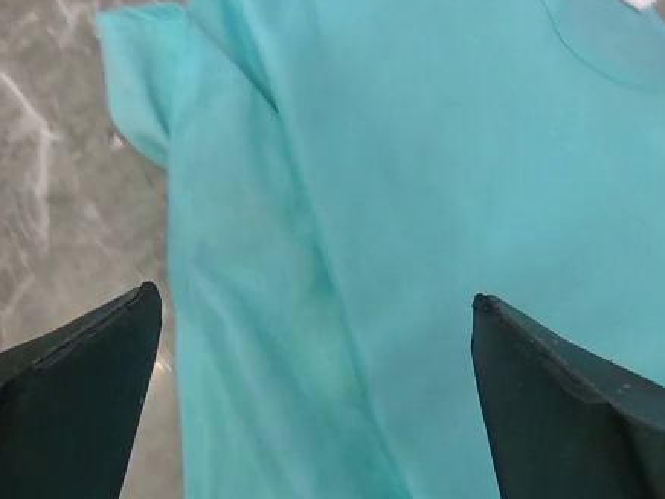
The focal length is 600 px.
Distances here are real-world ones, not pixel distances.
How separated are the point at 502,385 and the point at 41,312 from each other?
0.984ft

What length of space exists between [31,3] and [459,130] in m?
0.296

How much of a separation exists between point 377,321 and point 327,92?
156 mm

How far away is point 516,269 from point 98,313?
31.6 centimetres

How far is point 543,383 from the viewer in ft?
0.321

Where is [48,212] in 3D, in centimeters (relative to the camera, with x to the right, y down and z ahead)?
(-17.0, -2.2, 35.7)

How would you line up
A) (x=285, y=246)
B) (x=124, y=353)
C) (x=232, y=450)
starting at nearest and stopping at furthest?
(x=124, y=353) → (x=232, y=450) → (x=285, y=246)

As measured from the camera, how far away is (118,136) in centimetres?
37.5

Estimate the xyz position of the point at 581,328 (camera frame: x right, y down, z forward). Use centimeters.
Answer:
(16.4, 5.2, 39.0)

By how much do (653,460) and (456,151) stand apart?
0.357 meters

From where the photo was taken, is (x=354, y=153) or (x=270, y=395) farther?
(x=354, y=153)

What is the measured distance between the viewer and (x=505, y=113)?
0.417m

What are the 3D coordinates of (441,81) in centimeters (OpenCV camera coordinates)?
(7.7, -11.8, 41.6)

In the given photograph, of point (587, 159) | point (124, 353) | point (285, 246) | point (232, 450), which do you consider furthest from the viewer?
point (587, 159)

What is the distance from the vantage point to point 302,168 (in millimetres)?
376

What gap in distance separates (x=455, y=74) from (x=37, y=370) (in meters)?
0.380

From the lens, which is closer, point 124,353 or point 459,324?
point 124,353

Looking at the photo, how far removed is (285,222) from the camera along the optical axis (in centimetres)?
37.5

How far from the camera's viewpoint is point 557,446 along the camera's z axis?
9.2 cm

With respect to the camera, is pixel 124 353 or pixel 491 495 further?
pixel 491 495

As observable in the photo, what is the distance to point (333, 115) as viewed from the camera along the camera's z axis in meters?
0.396

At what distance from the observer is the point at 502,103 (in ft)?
1.375

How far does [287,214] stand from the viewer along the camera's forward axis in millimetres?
376
